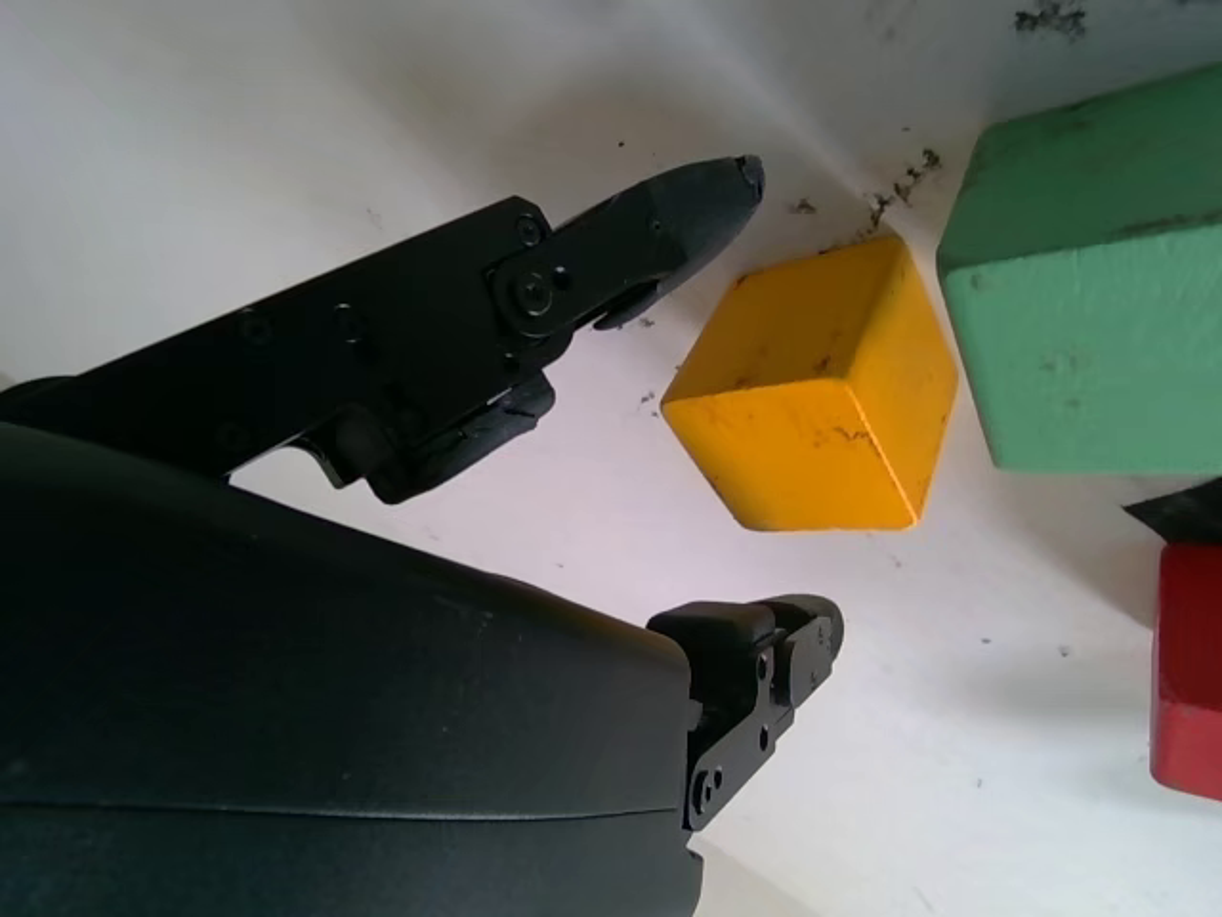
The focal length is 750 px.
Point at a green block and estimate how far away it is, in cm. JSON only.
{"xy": [1089, 295], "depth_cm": 11.5}
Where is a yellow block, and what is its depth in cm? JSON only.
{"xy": [814, 411], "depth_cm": 14.7}
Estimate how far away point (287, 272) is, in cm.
29.3
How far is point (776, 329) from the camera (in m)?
0.165
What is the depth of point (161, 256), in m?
0.328
